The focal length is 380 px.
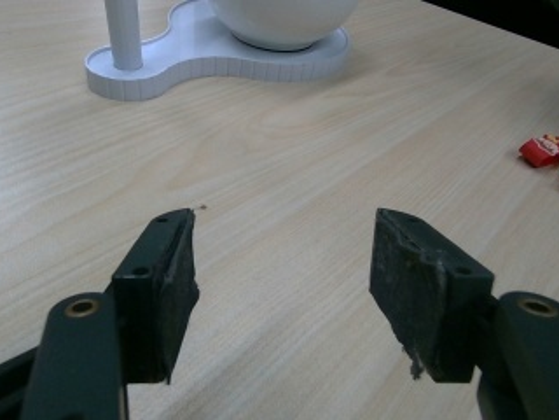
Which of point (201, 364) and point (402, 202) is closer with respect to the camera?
point (201, 364)

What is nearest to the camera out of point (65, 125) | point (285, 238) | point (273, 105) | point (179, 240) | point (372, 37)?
point (179, 240)

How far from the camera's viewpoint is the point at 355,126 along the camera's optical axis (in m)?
0.275

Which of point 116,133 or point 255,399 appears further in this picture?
point 116,133

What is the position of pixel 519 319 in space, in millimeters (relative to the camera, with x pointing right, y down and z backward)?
(38, 18, -63)

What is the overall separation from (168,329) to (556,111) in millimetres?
396

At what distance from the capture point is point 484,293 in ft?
0.229

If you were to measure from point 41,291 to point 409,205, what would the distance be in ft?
0.622

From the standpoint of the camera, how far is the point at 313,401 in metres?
0.135

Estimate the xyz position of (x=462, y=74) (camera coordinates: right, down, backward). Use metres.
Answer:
(0.174, -0.130, -0.375)

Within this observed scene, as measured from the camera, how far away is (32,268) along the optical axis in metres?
0.150

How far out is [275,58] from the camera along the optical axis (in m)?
0.303

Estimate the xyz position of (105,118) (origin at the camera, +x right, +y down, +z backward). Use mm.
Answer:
(-110, -58, -233)

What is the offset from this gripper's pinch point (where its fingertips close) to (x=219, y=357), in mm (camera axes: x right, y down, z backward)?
(-24, 47, -25)

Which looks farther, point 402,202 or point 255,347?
point 402,202

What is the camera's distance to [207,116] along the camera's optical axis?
0.831ft

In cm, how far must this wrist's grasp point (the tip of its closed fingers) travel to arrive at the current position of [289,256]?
6.8

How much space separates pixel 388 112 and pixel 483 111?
0.090 m

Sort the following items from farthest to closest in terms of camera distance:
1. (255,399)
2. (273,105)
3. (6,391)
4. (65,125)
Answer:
1. (273,105)
2. (65,125)
3. (255,399)
4. (6,391)

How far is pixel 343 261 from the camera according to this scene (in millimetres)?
184

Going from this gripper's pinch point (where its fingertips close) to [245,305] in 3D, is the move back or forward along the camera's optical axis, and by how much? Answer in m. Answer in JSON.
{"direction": "forward", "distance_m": 0.043}

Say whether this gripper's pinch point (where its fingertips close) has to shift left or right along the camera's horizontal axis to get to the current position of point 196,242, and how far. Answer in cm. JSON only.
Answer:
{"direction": "left", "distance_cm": 4.1}

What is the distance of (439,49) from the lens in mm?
415

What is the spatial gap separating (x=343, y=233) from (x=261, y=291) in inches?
2.26

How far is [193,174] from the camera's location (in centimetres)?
21.0

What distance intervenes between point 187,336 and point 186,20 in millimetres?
295

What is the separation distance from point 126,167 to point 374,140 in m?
0.164
